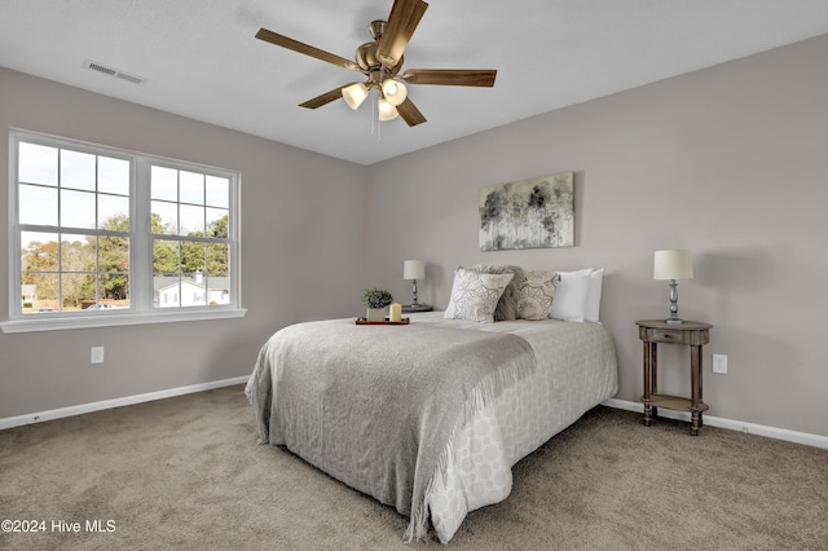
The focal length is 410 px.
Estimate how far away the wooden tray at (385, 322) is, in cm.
277.3
